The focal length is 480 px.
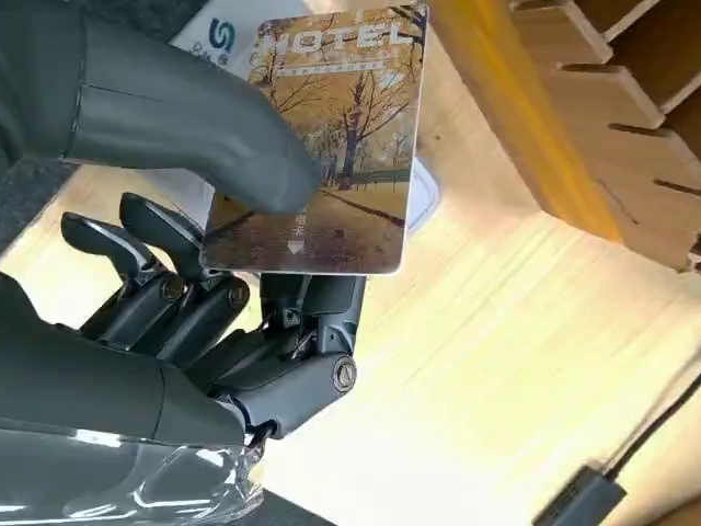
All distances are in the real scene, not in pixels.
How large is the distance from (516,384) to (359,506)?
134 mm

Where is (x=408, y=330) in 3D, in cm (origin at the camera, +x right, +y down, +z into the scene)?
(3.2, 3.8, 27.3)

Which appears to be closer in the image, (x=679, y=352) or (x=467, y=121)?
(x=467, y=121)

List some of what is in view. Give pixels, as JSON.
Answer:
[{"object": "tree-printed hotel card", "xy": [331, 153]}]

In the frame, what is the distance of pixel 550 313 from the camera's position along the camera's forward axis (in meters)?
0.315

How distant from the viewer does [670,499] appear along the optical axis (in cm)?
47.6

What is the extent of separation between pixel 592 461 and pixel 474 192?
0.289 metres

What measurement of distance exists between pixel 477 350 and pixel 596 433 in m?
0.173

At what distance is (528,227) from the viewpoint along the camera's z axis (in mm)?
278

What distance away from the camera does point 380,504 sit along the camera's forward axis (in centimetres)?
32.4

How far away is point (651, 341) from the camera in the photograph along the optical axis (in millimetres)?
374

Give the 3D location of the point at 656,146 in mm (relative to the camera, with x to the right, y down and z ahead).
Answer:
(98, -38, 160)

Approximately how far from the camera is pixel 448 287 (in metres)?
0.272

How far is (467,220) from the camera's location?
0.852ft

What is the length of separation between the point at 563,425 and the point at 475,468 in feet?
0.258

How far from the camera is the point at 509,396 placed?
0.333m
